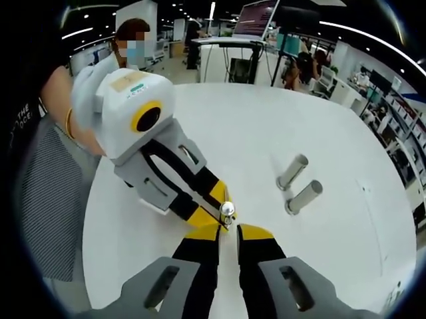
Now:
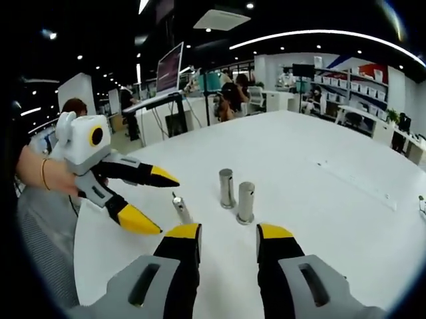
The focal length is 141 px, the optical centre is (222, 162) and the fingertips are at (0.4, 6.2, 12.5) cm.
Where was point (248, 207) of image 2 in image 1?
[302, 201]
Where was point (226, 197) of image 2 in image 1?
[287, 180]
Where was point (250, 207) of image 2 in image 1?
[304, 203]
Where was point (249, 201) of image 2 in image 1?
[307, 198]
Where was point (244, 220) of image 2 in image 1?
[291, 209]
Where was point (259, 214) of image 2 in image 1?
[306, 215]
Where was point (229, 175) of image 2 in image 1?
[305, 164]
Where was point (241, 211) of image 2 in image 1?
[294, 201]
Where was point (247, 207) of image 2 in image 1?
[301, 201]
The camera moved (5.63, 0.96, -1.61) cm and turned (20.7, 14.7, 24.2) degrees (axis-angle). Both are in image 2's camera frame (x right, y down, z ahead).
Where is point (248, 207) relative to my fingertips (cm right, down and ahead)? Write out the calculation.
Match in image 1: (302, 201)
Lens distortion: too large to triangulate
Estimated depth ≈ 17.4 cm
Right of the camera ≈ 3.4 cm
Down from the camera ≈ 5.8 cm
From the fingertips = (right, down, depth) - fingertips = (3.4, 5.8, 17.4) - (0.4, 6.2, 12.5) = (3.0, -0.4, 4.9) cm
Between the fingers? no
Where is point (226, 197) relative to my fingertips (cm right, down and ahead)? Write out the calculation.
Match in image 1: (287, 180)
Lens distortion: too large to triangulate
Estimated depth ≈ 21.0 cm
Right of the camera ≈ 0.7 cm
Down from the camera ≈ 5.4 cm
From the fingertips = (right, down, depth) - fingertips = (0.7, 5.4, 21.0) - (0.4, 6.2, 12.5) = (0.3, -0.8, 8.5) cm
Between the fingers? no
